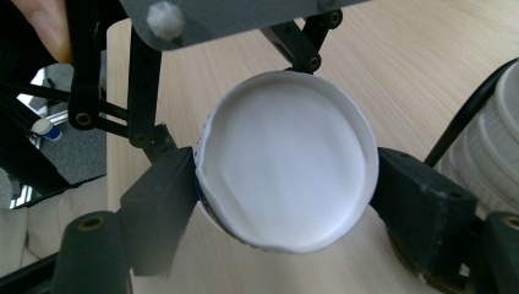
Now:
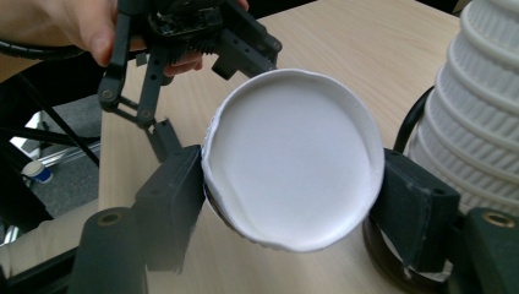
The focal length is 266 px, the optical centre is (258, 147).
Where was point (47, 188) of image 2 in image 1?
[57, 146]
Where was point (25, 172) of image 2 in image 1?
[34, 129]
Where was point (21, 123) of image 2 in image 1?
[26, 79]
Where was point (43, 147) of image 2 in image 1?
[50, 105]
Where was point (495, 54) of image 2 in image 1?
out of view
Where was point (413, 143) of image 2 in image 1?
[467, 133]
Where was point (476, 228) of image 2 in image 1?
on the gripper
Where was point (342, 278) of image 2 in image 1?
[361, 265]
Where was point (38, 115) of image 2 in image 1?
[43, 71]
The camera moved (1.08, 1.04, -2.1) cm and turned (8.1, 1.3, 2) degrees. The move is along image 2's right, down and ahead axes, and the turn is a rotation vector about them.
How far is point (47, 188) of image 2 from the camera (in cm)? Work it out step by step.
Same point in image 1: (57, 146)
Lens distortion: small
Without the rotation = (57, 146) rotated by (-8.1, -1.3, -2) degrees = (46, 192)
Shift in y = 192 − 188 = 4 px, too small to triangulate
Depth ≈ 120.5 cm
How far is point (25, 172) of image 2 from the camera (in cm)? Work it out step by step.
Same point in image 1: (34, 129)
Lens distortion: small
Without the rotation = (34, 129) rotated by (-8.1, -1.3, -2) degrees = (23, 175)
Shift in y = 175 − 172 = 3 px, too small to triangulate
Depth ≈ 118.1 cm
